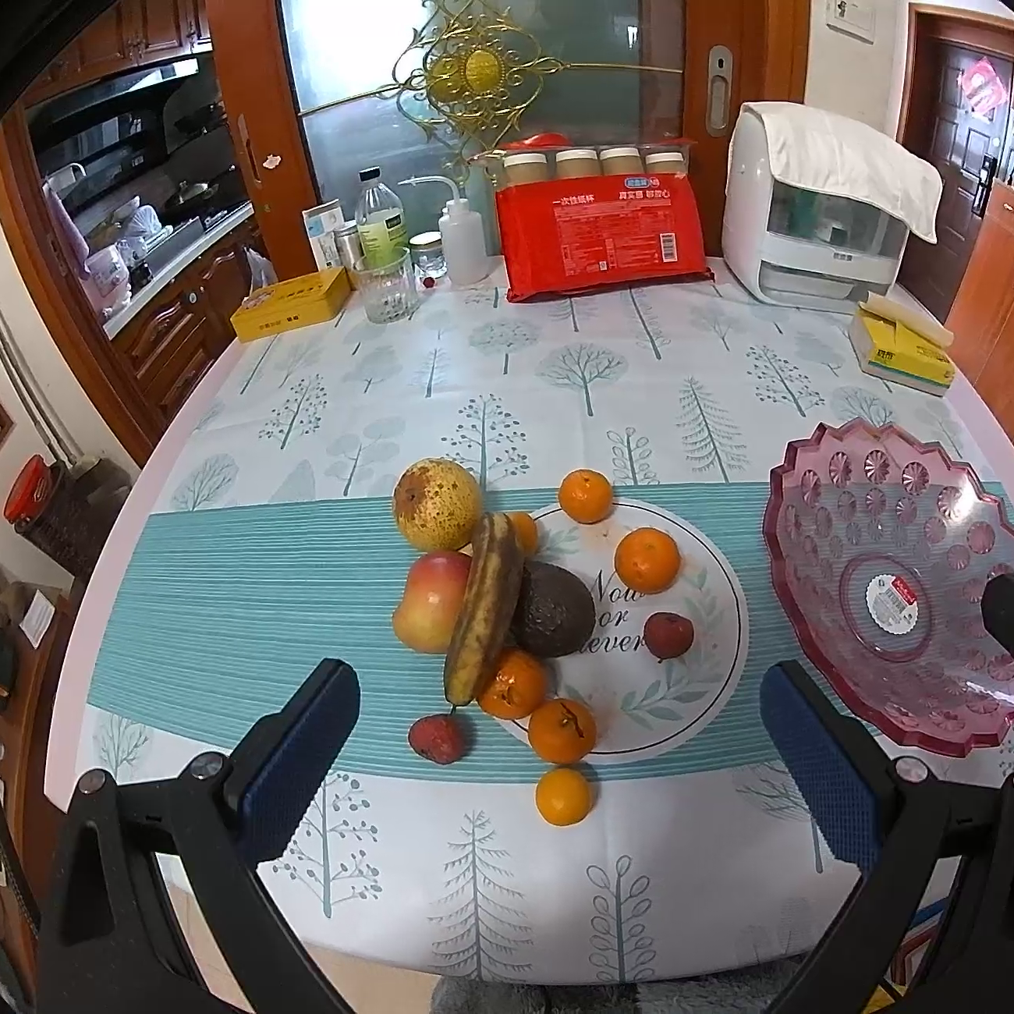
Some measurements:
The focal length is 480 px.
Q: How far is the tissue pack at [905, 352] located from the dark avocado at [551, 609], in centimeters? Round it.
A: 53 centimeters.
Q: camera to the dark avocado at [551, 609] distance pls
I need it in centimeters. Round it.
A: 28 centimeters.
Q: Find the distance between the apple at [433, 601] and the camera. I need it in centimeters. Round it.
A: 28 centimeters.
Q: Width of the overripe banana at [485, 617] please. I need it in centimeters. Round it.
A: 3 centimeters.
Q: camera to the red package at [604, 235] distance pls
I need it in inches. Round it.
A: 21 inches.
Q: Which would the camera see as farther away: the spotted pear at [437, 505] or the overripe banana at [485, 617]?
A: The spotted pear.
